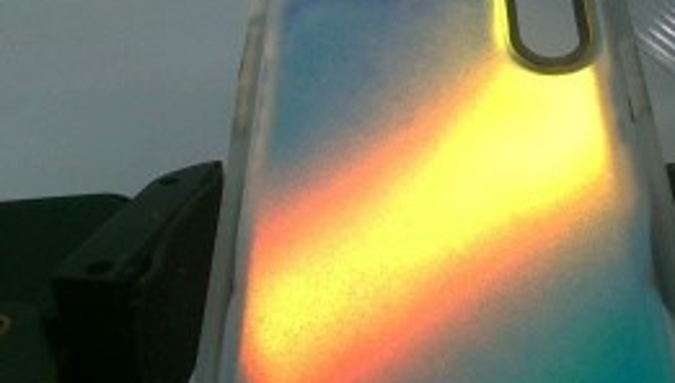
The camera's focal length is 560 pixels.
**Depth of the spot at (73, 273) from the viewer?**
0.068 m

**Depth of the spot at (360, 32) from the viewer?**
0.099 m

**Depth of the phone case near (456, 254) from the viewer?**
0.082 m

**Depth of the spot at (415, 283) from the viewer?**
0.081 m

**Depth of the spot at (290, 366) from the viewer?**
0.078 m

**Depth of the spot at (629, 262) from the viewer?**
0.077 m

